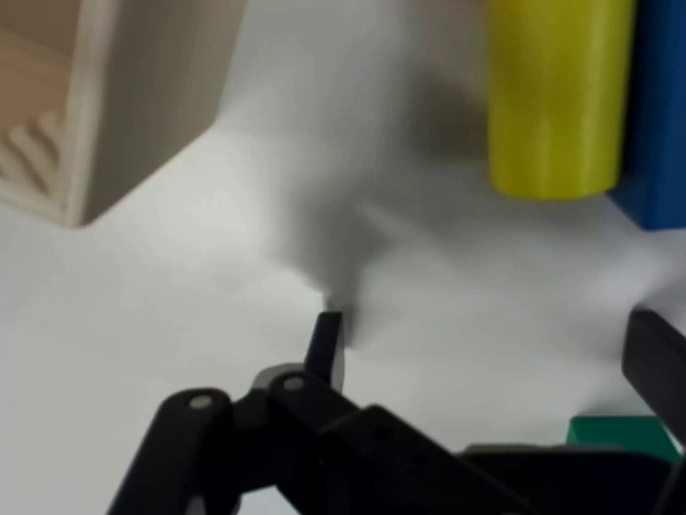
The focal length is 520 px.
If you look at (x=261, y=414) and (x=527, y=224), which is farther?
(x=527, y=224)

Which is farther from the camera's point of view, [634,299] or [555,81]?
[634,299]

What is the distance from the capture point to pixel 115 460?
201mm

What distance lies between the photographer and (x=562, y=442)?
0.579 feet

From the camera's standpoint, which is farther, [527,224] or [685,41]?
[527,224]

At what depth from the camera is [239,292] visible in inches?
6.30

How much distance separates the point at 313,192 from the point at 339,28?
0.041 m

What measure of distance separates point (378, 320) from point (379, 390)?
29mm

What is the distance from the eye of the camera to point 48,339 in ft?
0.577

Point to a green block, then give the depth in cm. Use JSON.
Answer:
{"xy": [622, 433], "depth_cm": 16.2}

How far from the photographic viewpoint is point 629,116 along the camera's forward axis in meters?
0.101

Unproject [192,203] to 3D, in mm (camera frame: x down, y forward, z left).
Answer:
(-15, 147, 41)

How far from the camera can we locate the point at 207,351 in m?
0.172

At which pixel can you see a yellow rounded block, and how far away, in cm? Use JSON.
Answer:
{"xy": [554, 106], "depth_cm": 9.7}

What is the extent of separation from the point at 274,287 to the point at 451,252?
5.3cm

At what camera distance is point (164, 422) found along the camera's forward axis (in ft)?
0.340

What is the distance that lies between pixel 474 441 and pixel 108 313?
0.420 ft

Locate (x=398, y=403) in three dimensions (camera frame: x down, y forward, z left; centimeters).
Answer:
(4.9, 17.5, -1.9)

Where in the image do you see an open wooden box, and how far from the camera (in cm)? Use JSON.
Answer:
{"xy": [153, 106], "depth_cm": 9.6}

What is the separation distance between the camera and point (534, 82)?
9.7cm
